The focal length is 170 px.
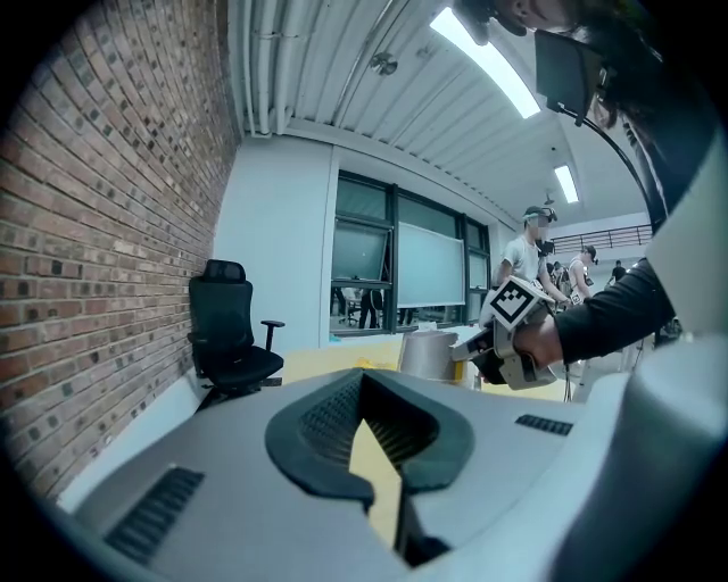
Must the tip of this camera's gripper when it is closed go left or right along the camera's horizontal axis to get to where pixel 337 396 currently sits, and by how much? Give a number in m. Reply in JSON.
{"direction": "left", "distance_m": 0.020}

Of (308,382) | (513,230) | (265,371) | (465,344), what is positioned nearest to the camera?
(308,382)

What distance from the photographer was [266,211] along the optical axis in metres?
1.463

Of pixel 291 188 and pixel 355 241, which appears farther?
pixel 355 241

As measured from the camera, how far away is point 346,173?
7.157 ft

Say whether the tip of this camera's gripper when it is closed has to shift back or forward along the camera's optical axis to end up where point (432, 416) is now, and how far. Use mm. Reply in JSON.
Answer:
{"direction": "back", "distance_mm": 53}

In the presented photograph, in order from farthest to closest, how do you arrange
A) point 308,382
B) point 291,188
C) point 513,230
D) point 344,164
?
1. point 513,230
2. point 344,164
3. point 291,188
4. point 308,382

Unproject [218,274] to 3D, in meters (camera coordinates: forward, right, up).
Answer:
(1.129, -1.126, 0.101)

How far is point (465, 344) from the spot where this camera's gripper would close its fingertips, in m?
0.242

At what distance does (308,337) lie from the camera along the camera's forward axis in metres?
1.600

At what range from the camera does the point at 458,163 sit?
6.817 feet

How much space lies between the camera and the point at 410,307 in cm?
250.6

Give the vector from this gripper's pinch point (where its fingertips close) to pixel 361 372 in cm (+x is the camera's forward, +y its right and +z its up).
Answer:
(-1.0, -0.8, 0.1)

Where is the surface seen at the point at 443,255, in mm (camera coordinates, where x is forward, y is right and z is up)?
(2836, 1433, 568)

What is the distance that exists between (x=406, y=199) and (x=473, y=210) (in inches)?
62.13

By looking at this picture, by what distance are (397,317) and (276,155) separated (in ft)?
8.427

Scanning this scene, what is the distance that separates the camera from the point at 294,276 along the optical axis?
5.127 ft

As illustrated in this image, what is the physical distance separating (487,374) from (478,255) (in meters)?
3.984

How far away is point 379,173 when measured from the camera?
7.230 feet

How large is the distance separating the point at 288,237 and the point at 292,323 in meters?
0.830

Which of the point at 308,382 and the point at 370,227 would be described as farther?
the point at 370,227

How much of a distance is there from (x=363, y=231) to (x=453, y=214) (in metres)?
2.120

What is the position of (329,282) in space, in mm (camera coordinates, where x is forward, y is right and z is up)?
(1701, -324, 49)

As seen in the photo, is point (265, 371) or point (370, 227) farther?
point (370, 227)

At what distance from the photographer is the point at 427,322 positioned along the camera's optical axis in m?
2.678

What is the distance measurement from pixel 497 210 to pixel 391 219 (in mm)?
2789

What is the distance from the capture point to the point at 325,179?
1708mm
